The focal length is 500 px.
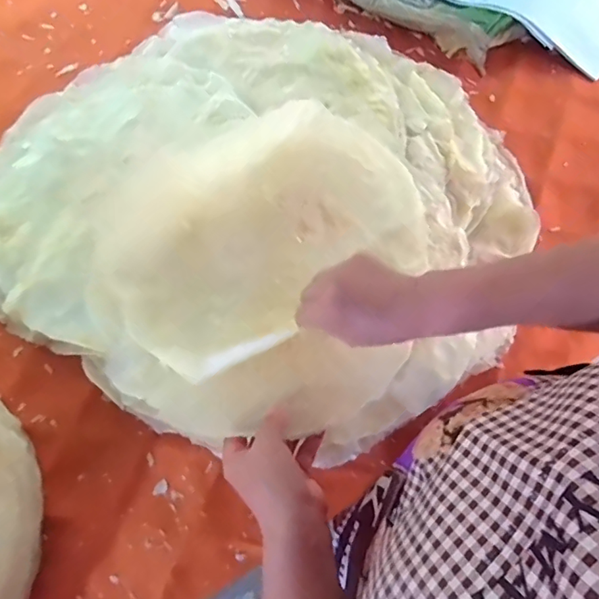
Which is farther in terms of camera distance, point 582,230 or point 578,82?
point 578,82

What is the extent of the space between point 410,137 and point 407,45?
224mm

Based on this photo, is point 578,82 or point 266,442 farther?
point 578,82

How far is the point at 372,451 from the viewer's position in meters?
0.54

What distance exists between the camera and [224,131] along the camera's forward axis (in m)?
0.62

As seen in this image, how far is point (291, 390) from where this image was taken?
1.637 feet

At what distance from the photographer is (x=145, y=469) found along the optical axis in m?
0.53

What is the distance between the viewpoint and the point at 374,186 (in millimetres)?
606

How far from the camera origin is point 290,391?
0.50 meters

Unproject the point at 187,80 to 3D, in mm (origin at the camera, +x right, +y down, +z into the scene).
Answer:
(-153, -299, 676)

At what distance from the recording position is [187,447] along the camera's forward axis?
541 millimetres

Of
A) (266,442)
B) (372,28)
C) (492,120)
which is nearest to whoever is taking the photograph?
(266,442)

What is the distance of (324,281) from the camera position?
0.44m

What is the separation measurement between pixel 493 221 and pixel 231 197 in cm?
32.9

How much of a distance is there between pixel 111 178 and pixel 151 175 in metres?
0.06

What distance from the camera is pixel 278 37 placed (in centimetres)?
72.5

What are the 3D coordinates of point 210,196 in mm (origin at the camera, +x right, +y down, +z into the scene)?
(-104, -121, 584)

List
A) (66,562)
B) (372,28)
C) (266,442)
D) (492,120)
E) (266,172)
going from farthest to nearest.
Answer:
(372,28) > (492,120) > (266,172) > (66,562) > (266,442)

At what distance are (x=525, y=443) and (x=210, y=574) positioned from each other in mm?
375

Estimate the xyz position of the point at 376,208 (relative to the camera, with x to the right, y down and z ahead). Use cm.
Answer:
(9.3, -11.0, 59.8)

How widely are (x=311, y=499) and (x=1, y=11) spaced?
86.9 cm

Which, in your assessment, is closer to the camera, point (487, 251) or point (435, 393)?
point (435, 393)

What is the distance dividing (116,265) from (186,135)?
0.19 metres
